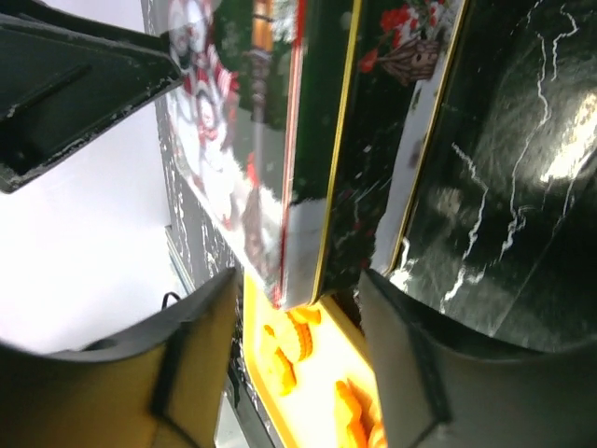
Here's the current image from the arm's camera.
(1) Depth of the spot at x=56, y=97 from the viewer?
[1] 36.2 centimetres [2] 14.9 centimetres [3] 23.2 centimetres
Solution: [2]
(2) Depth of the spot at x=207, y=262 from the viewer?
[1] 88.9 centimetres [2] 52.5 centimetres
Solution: [2]
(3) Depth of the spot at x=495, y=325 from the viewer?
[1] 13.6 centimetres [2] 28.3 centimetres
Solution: [1]
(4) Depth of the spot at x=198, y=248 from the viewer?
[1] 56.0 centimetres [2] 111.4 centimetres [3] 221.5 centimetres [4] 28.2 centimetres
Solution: [1]
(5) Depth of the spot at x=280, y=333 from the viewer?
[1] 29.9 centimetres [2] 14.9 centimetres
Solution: [1]
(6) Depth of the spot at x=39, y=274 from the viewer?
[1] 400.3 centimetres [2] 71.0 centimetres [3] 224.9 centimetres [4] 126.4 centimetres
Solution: [2]
